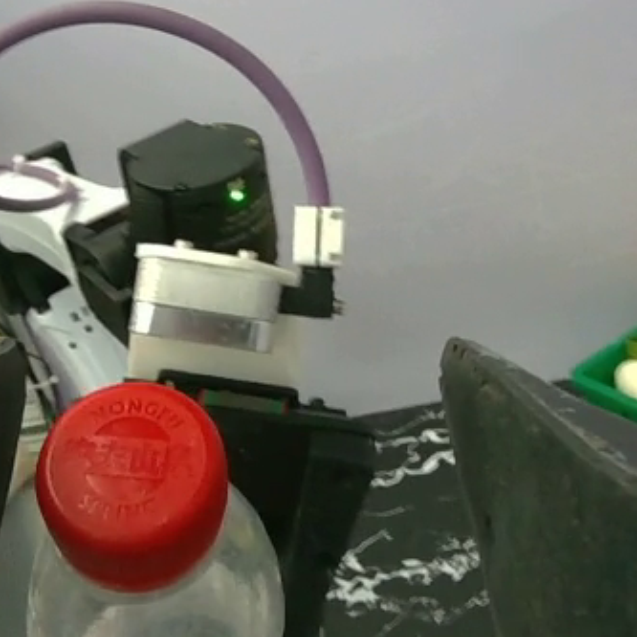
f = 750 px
The breadth of the red cap at pixel (131,473) is about 3.1 cm.
